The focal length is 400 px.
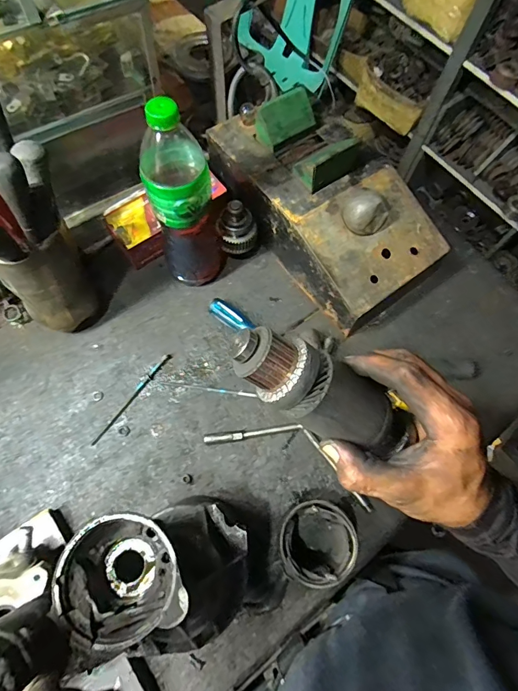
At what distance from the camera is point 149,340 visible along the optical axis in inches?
22.84

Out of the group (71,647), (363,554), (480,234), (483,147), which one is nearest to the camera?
(71,647)

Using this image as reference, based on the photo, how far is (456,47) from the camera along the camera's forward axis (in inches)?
44.13

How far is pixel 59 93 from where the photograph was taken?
1.595ft

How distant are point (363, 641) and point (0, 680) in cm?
26.8

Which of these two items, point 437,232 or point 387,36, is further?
point 387,36

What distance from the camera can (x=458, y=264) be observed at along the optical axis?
0.629 metres

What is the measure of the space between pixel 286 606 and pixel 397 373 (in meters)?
0.356

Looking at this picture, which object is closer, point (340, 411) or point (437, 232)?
point (340, 411)

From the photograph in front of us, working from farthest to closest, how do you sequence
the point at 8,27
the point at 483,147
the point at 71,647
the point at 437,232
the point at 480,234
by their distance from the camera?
the point at 480,234 → the point at 483,147 → the point at 437,232 → the point at 8,27 → the point at 71,647

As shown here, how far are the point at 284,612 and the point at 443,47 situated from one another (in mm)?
1452

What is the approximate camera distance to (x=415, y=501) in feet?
0.877

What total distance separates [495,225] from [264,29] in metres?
1.248

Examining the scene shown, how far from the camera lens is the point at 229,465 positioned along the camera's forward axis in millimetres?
527

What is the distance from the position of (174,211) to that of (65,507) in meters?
0.376

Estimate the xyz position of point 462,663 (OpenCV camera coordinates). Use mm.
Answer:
(138, 215, 279)

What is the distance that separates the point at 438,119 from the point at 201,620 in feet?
4.975

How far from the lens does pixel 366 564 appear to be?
19.56 inches

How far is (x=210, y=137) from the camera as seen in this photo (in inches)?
22.75

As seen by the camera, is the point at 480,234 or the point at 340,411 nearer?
the point at 340,411

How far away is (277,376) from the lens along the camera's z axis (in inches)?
9.88

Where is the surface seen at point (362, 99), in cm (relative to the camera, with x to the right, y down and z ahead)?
(37.8, -89.4, 142.4)

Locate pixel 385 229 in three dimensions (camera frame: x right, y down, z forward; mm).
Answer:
(176, -162, 551)
